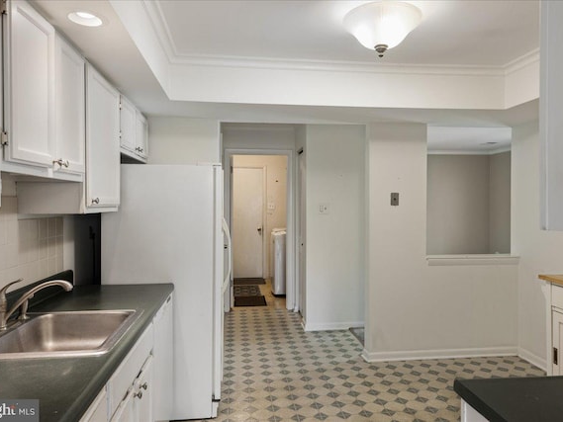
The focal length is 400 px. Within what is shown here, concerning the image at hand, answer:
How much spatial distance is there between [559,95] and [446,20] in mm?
1719

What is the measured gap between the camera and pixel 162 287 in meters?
2.49

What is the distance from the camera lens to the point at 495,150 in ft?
22.9

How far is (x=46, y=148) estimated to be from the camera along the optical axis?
1.49 metres

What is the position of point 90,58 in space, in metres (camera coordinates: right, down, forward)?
(-0.93, -0.74, 1.96)

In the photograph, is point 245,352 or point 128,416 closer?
point 128,416

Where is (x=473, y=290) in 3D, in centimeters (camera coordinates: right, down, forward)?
(174, 72, 359)

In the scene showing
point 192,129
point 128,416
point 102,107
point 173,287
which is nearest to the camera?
point 128,416

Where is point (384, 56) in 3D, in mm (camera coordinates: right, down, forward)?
(702, -1052, 2707)

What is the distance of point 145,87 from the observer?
2453 mm

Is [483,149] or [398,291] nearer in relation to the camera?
[398,291]

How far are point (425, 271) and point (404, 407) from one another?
1275mm

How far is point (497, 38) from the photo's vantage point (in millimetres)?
2390

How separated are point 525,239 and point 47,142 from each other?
3.69 meters

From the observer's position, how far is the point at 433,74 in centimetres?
296

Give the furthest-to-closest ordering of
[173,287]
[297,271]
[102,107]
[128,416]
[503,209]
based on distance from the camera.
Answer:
[503,209] → [297,271] → [173,287] → [102,107] → [128,416]

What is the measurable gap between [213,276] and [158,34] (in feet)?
4.89

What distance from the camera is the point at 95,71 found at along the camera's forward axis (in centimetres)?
204

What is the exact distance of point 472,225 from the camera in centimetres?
732

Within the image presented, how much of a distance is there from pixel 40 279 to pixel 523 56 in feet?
10.8

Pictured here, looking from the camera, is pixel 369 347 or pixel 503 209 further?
pixel 503 209

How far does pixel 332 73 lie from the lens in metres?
2.87

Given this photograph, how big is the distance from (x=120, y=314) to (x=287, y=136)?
11.6ft
